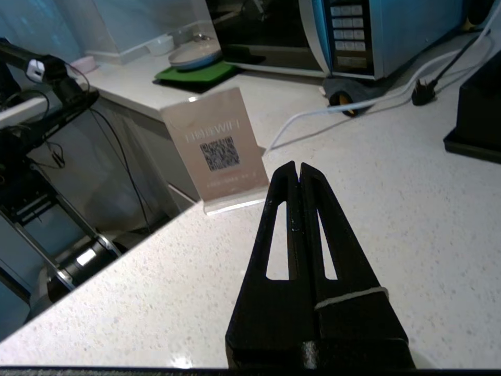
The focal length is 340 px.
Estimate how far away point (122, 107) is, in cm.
119.8
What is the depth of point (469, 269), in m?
0.321
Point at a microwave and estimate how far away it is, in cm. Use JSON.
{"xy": [320, 38], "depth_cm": 62.0}
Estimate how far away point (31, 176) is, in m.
1.072
